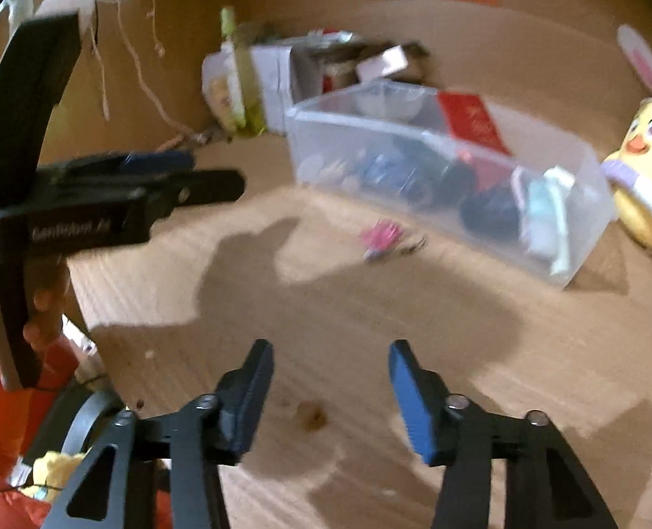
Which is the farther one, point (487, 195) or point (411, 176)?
point (411, 176)

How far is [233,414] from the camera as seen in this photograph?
6.7cm

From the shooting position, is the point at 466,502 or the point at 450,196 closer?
the point at 466,502

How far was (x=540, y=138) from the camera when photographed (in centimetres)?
21.3

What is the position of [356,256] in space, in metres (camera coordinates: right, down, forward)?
(0.021, -0.005, 0.196)

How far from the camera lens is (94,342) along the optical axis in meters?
0.16

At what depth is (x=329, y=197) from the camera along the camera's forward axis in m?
0.25

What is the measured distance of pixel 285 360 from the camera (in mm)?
146

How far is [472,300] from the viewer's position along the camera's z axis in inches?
6.30

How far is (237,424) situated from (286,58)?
37.8 cm

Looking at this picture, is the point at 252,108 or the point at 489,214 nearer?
the point at 489,214

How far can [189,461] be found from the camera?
0.160 feet

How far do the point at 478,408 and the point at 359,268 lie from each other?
0.13 meters

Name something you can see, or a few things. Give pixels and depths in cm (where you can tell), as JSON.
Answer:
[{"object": "clear plastic bin", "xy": [578, 228]}, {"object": "small pink trinket", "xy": [382, 237], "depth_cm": 20.7}]

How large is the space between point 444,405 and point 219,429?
2.51 inches

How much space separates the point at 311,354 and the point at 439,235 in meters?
0.13

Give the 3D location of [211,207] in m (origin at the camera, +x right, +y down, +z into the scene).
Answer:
(-0.114, -0.058, 0.266)

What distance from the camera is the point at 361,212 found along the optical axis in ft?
0.76
